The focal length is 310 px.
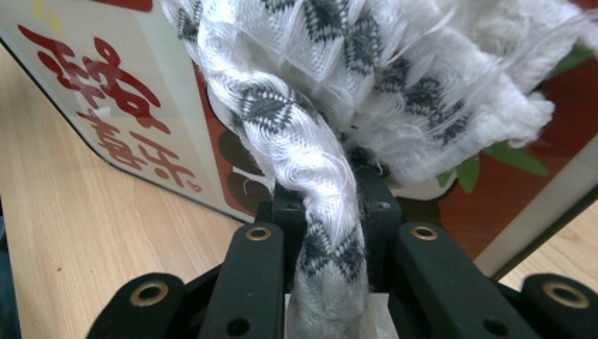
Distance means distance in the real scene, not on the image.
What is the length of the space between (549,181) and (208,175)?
6.68 inches

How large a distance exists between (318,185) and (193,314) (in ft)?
0.129

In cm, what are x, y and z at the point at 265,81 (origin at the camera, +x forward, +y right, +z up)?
(7.7, -0.8, 2.2)

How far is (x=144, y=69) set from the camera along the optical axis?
14.4 centimetres

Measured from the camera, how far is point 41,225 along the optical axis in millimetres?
266

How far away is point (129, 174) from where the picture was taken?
10.49 inches

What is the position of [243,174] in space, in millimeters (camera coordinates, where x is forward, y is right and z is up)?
(175, -31, -3)

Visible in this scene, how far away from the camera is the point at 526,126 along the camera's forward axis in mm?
68

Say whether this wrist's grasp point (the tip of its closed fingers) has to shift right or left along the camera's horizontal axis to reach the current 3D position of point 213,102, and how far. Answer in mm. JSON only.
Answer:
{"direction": "left", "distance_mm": 47}

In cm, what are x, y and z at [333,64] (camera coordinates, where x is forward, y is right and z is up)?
(7.6, 0.9, 2.6)

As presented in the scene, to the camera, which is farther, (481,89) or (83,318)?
(83,318)

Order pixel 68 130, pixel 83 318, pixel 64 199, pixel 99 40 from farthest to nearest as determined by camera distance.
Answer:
pixel 68 130, pixel 64 199, pixel 83 318, pixel 99 40

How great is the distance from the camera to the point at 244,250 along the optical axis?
0.216 feet

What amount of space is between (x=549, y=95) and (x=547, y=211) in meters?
0.062

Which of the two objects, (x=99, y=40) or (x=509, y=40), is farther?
(x=99, y=40)

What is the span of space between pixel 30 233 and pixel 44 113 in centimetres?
13.5

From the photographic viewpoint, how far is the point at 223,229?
0.229 meters

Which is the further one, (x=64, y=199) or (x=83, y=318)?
(x=64, y=199)

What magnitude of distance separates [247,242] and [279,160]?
2.2 centimetres

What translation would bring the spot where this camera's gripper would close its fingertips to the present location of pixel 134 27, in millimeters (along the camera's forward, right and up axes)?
(13, -76, 65)

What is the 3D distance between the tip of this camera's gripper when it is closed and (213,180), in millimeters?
106

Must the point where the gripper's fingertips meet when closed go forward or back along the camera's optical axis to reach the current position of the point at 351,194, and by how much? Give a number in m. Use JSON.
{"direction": "back", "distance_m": 0.036}

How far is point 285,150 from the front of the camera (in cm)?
7.7

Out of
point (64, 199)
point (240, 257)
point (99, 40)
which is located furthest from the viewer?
point (64, 199)

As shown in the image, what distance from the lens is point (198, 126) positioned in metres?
0.159

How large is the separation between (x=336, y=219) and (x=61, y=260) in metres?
0.275

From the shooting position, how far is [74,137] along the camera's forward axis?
29.9cm
